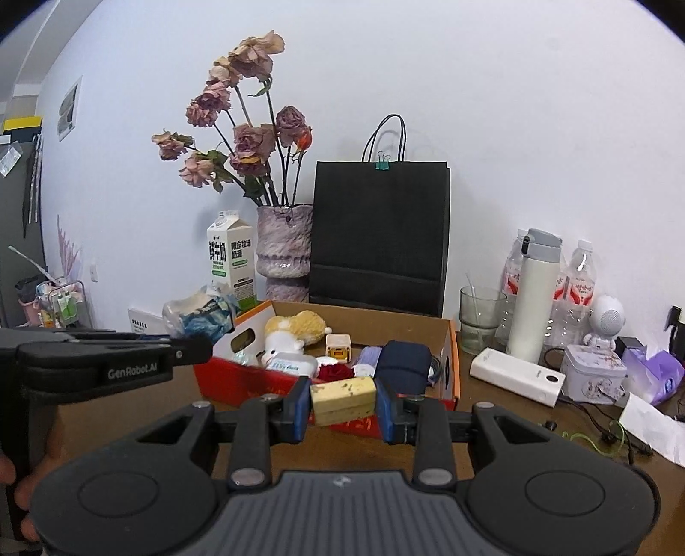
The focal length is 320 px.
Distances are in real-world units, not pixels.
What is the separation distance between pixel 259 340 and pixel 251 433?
1.527 feet

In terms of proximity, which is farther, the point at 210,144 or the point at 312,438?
the point at 210,144

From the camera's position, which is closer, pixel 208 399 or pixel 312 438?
pixel 312 438

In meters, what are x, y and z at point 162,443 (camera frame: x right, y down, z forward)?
(-0.049, 0.036, 0.070)

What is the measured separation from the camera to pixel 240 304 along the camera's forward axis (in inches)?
25.66

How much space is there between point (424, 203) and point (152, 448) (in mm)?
518

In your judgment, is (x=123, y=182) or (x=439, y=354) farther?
(x=123, y=182)

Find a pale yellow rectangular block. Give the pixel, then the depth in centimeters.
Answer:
(343, 400), 12.7 centimeters

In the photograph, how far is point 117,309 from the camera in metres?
1.25

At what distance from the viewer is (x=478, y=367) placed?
0.45 meters

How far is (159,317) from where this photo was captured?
108.5cm

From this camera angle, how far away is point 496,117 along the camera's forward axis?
1.578ft

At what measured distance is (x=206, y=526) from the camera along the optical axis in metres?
0.04

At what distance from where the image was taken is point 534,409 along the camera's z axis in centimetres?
37.4

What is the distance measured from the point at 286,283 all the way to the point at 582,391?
1.922 feet

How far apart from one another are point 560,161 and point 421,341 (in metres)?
0.45

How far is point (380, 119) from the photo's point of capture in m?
0.57

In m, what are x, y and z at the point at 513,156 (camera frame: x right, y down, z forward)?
(0.326, -0.291, 0.496)

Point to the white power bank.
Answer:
(516, 377)
